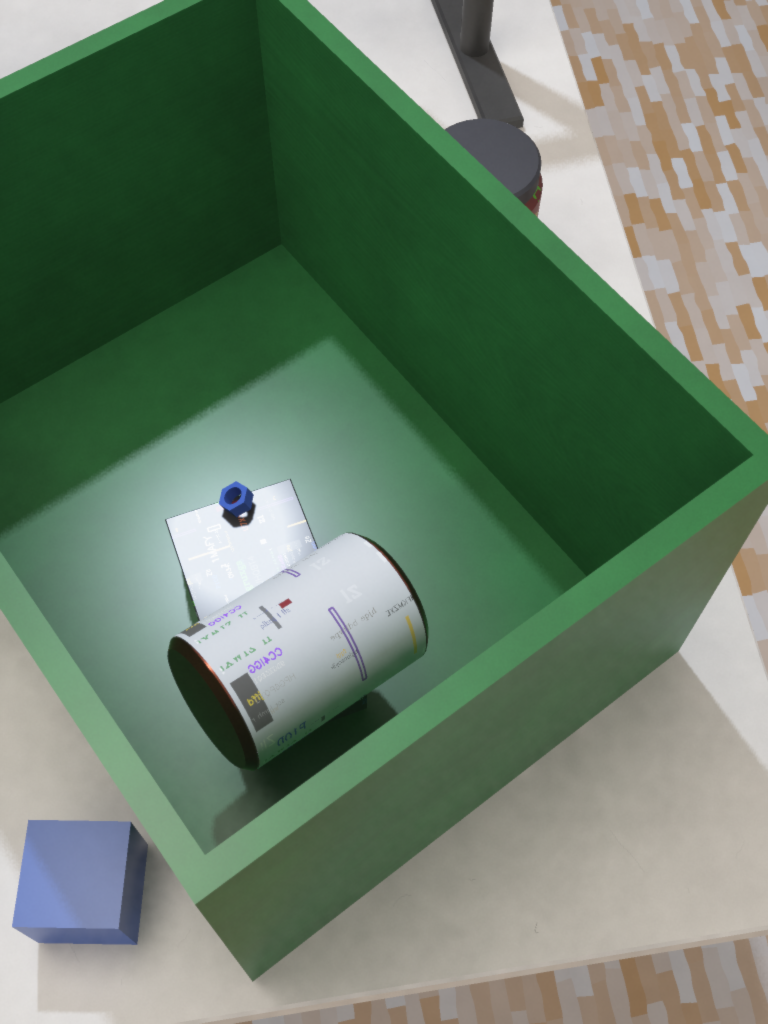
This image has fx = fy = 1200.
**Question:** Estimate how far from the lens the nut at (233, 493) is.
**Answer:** 66.5 centimeters

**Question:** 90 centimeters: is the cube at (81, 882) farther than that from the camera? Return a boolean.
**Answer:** False

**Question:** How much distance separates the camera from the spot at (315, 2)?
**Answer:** 95.7 centimeters

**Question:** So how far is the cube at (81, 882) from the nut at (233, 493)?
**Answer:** 21.7 centimeters

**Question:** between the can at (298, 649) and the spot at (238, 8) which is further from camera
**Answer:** The spot at (238, 8)

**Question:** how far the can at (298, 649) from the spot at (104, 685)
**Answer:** 18.4 centimeters

